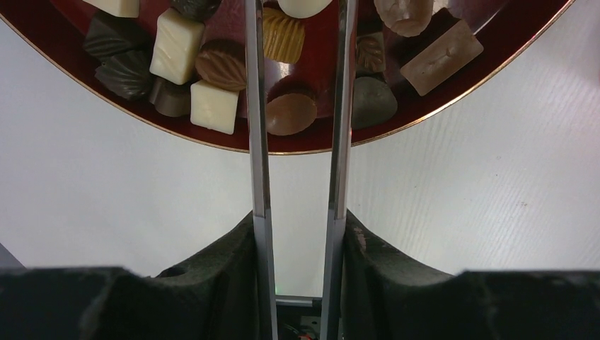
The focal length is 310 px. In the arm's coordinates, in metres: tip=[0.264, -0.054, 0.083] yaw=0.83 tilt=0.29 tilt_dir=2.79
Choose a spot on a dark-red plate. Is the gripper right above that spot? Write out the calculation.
Dark-red plate: pixel (51, 21)
Where the gripper would land: (309, 158)
Error right in the image ≈ -0.142 m
Error up in the image ≈ 0.074 m
Image right, in the arm's axes = (cos(yaw), sin(yaw)) = (cos(0.83), sin(0.83)) = (0.675, 0.738)
Image up, in the arm's axes = (-sin(yaw), cos(yaw)) = (-0.738, 0.675)
Move = error right * image right + error up * image up = -0.142 * (0.675, 0.738) + 0.074 * (-0.738, 0.675) = (-0.150, -0.055) m
Target = tip + move = (0.264, -0.054) + (-0.150, -0.055) = (0.114, -0.109) m
Distance to move = sqrt((-0.150)^2 + (-0.055)^2) = 0.160 m
Lined up (within 0.02 m)? 0.160 >= 0.02, so no
